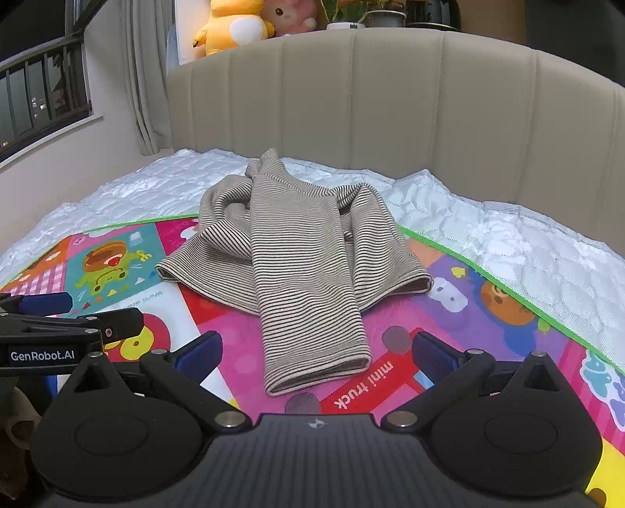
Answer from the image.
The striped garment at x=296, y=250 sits 0.337 metres from the camera.
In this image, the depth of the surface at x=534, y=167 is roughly 0.407 metres.
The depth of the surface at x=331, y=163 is 0.643 metres.
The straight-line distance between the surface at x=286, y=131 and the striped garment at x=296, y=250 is 0.451 metres.
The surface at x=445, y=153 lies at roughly 0.498 metres from the camera.
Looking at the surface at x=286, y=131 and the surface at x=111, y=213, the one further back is the surface at x=286, y=131.
